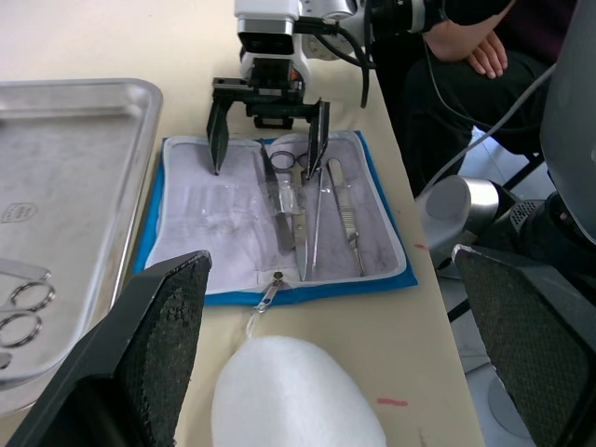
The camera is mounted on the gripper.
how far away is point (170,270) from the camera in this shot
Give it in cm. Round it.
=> 8
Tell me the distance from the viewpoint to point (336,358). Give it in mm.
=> 217
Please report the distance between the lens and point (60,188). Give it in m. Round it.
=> 0.31
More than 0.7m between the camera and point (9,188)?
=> No.
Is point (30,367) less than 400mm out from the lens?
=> Yes.
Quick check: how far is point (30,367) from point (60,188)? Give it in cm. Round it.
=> 16
